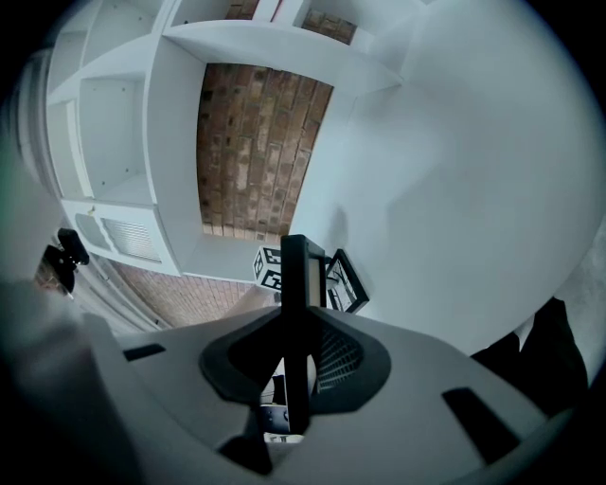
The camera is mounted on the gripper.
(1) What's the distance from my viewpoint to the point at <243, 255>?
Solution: approx. 616 millimeters
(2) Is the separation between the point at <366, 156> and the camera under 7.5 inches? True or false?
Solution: false
